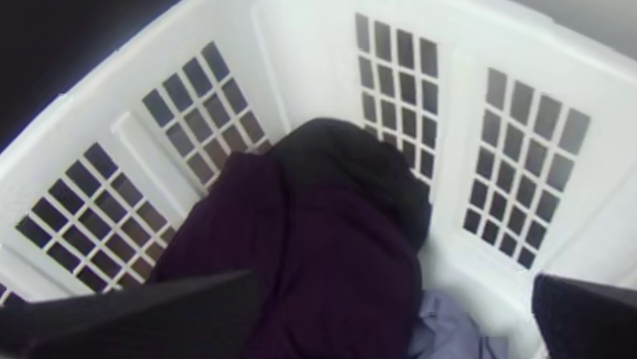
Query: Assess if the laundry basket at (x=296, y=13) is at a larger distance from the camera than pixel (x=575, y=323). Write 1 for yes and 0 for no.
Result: 1
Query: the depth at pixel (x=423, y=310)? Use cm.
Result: Its depth is about 39.6 cm.
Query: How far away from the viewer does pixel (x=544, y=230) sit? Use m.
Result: 0.345 m from the camera.
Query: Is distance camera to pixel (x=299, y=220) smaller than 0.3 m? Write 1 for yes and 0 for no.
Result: 0
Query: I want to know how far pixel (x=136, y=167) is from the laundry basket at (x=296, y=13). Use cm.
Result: Around 18.8 cm, point to point.
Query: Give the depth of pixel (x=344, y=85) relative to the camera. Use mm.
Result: Somewhere near 423 mm.
